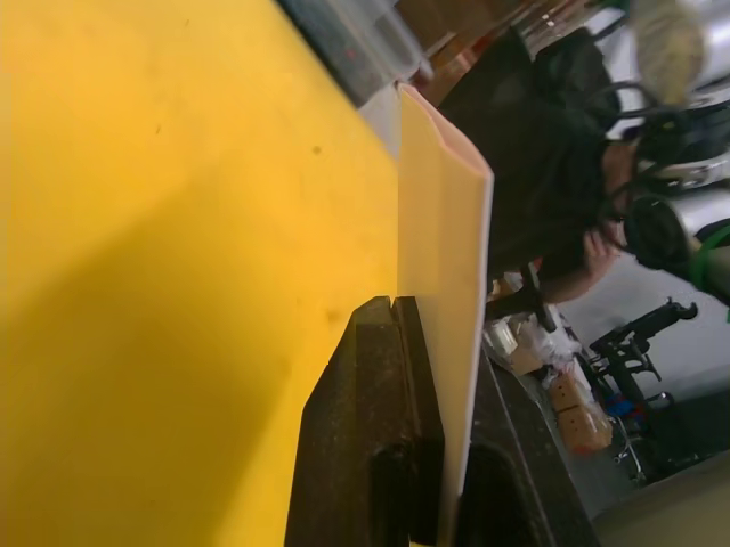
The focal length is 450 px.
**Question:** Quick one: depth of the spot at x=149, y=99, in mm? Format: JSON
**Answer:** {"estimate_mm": 172}

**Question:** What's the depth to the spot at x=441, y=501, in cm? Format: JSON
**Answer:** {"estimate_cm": 6.1}

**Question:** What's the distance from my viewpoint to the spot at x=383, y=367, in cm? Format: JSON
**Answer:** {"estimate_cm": 6.6}

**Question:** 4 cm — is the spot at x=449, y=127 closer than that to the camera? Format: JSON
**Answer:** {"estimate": false}

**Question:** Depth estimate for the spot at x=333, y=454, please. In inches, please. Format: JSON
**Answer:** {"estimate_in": 2.3}

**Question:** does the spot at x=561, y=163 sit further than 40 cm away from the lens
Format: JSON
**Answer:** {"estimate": true}

